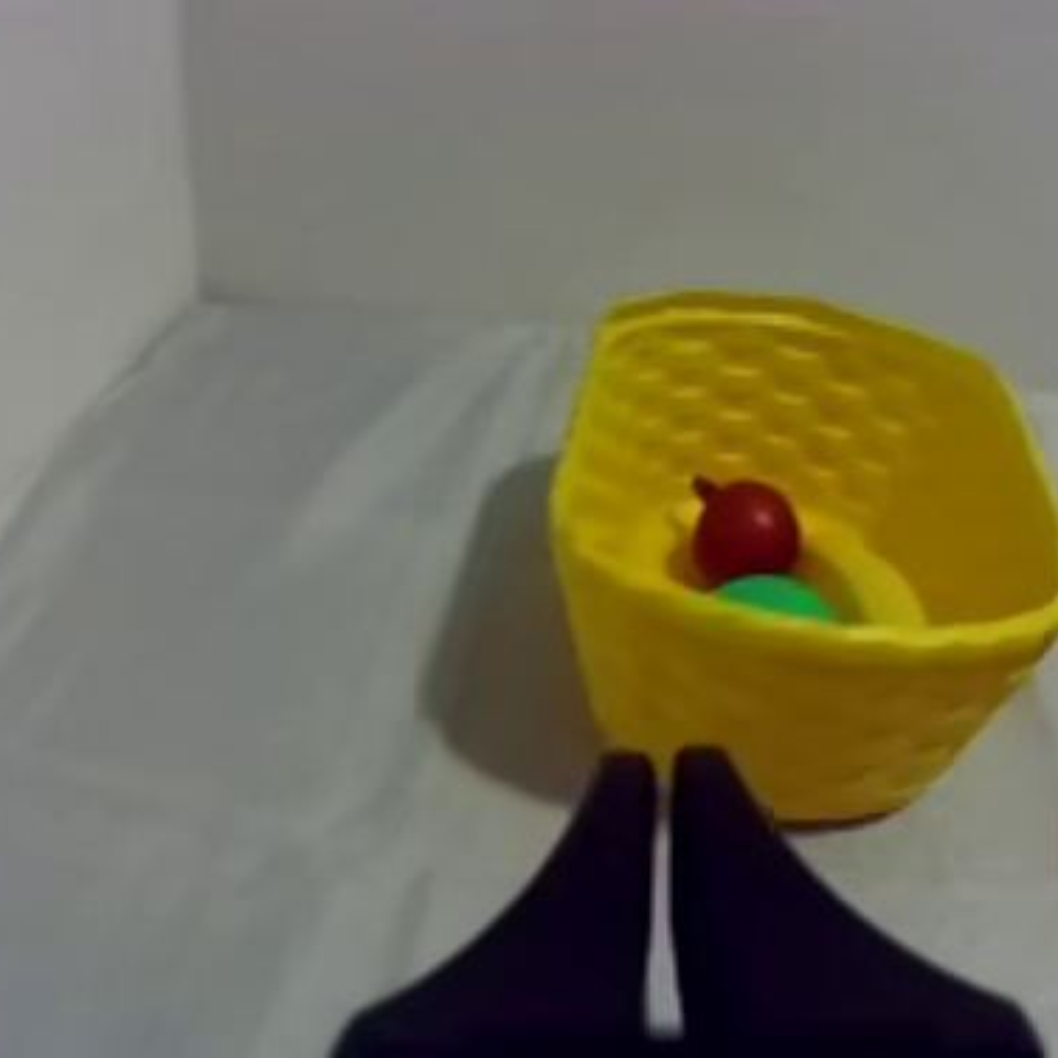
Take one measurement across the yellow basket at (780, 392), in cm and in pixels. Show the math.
Actual size ≈ 18.0 cm
Opposite edges: (556, 482), (1051, 641)
Size in the image = √((1051 - 556)² + (641 - 482)²) = 520 px
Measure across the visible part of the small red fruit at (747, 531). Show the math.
Actual size ≈ 4.7 cm
Opposite edges: (696, 531), (797, 531)
Size in the image = 797 - 696 = 101 px
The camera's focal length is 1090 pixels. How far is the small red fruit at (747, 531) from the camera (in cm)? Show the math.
Depth = focal length × actual size / size in the image = 1090 × 4.7 / 101 = 50.7 cm
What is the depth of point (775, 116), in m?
0.64
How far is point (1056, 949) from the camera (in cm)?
36.3
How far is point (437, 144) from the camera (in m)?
0.67
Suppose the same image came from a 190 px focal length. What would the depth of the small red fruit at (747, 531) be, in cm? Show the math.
Depth = focal length × actual size / size in the image = 190 × 4.7 / 101 = 8.8 cm
